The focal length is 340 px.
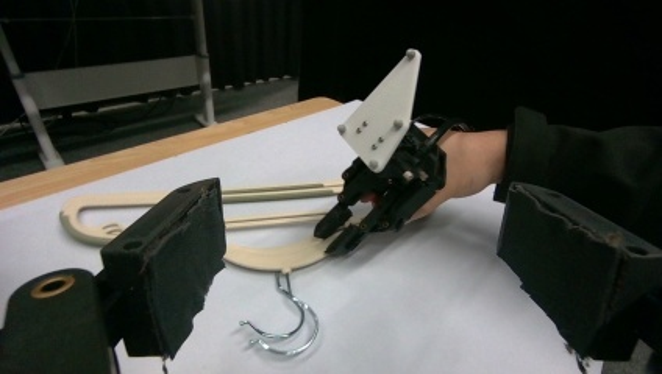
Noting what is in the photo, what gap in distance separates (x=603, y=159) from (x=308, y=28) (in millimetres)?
1470

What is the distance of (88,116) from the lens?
6.240ft

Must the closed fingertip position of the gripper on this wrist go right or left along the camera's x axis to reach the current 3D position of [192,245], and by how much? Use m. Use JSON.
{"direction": "left", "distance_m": 0.043}

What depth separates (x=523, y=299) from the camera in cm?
31.7

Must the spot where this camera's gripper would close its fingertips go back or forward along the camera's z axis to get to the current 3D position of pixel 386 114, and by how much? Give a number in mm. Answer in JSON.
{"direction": "forward", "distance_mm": 144}

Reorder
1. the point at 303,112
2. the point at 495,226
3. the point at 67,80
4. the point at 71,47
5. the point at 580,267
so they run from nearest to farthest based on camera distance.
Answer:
the point at 580,267
the point at 495,226
the point at 303,112
the point at 67,80
the point at 71,47

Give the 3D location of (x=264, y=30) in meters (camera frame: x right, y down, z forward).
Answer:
(-0.481, -1.140, 2.446)

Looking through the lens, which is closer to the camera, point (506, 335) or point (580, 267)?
point (580, 267)

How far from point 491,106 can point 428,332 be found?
0.958 meters

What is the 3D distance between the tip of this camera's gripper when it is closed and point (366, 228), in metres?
0.200

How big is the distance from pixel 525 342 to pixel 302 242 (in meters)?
0.215

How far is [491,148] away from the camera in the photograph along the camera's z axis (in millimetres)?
327

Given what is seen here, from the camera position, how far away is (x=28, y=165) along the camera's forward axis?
1494 millimetres

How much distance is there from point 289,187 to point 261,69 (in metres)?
2.401

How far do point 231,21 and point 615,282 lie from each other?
2.554 meters

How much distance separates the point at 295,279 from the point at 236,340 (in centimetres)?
7.5

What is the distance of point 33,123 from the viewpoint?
4.451 feet

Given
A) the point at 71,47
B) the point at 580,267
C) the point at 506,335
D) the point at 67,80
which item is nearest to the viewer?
the point at 580,267

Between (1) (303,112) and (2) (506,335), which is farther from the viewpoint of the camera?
(1) (303,112)

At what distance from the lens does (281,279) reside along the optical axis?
30.8 cm

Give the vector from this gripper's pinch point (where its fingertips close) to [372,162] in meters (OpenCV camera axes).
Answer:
(0.021, -0.026, 0.139)

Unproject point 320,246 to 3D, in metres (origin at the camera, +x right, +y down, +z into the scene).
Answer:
(-0.010, 0.060, 0.344)

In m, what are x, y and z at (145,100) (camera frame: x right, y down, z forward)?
(-1.161, -0.548, 2.116)

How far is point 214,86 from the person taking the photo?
237.7cm

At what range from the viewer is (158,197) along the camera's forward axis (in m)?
0.384

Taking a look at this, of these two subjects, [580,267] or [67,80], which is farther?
[67,80]

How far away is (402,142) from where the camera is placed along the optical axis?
26.5 centimetres
